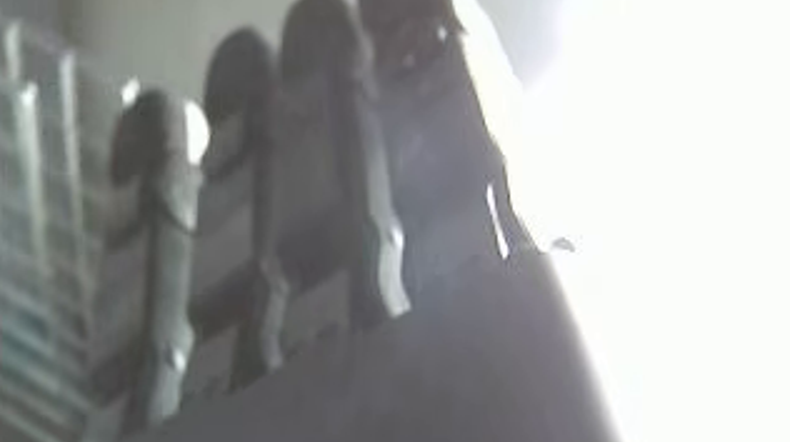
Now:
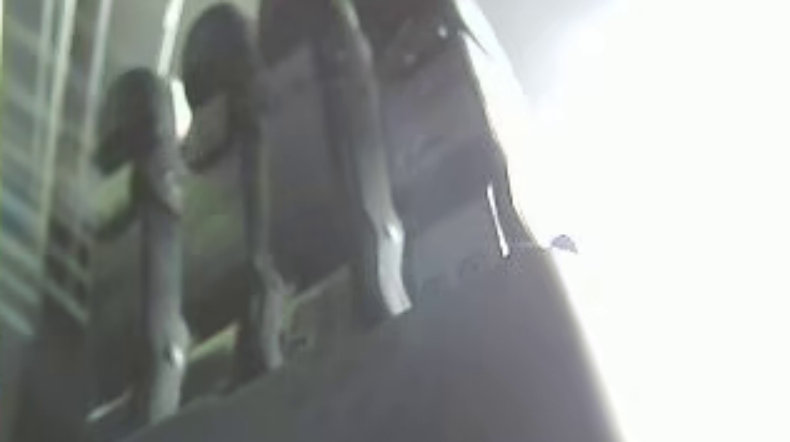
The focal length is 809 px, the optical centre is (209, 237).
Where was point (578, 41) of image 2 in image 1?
[542, 91]
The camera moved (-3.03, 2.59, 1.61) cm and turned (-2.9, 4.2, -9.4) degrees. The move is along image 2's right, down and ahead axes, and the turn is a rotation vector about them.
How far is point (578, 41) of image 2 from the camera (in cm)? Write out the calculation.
Same point in image 1: (542, 91)
Lens distortion: small
With the camera's turn undone = (542, 91) rotated by (2.9, -4.2, 9.4) degrees = (499, 104)
Disparity in x = 499 - 578 = -79 px
Pixels from centre = 499 - 209 = 290 px
Depth = (focal length * move right - pixels from centre * move ahead) / disparity = (809 * (-3.03) - 290 * 1.61) / (-79) = (-2451.27 - 466.9) / (-79) = -2918.17 / (-79) = 36.9 cm
